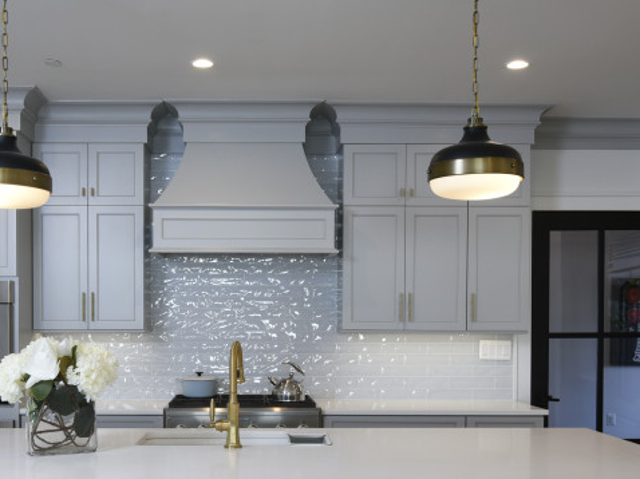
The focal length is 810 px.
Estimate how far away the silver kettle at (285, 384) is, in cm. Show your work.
Endpoints: (286, 360), (286, 402)
True span ≈ 24.6 cm
Span in the image = 402 - 360 = 42 px
Distance = focal length × true span / span in the image = 810 × 24.6 / 42 = 474.4 cm
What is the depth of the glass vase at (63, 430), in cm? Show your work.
Endpoints: (26, 430), (96, 430)
True span ≈ 21.9 cm
Span in the image = 96 - 26 = 70 px
Distance = focal length × true span / span in the image = 810 × 21.9 / 70 = 253.4 cm
